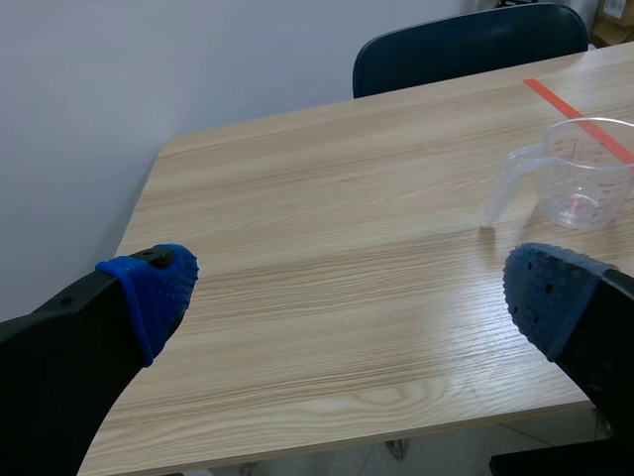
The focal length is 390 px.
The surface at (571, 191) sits 37 cm from the camera.
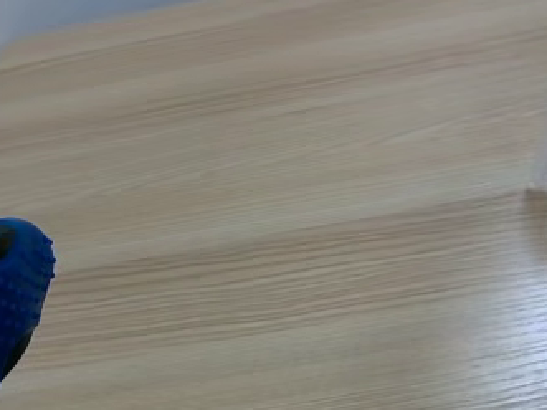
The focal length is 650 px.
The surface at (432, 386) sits 34 cm from the camera.
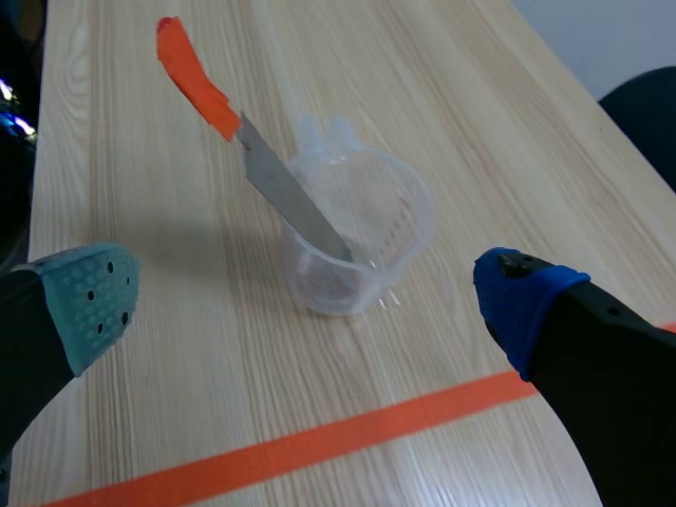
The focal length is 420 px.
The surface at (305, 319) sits 28 cm from the camera.
